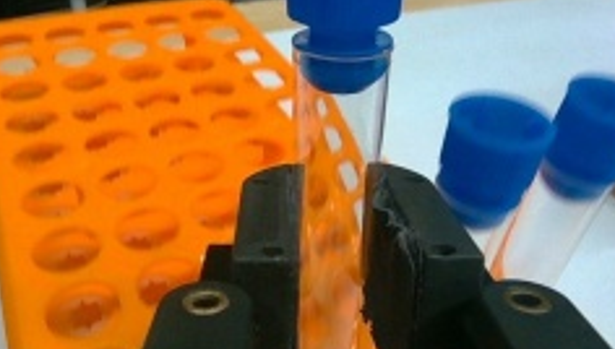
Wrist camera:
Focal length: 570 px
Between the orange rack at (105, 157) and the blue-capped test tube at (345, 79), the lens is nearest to the blue-capped test tube.
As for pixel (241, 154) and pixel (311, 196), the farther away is pixel (241, 154).
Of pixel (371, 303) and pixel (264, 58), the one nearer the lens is pixel (371, 303).
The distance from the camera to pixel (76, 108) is 20.5 centimeters.
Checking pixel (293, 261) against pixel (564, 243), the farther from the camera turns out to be pixel (564, 243).
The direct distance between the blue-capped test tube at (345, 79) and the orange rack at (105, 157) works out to 13.6 centimeters.
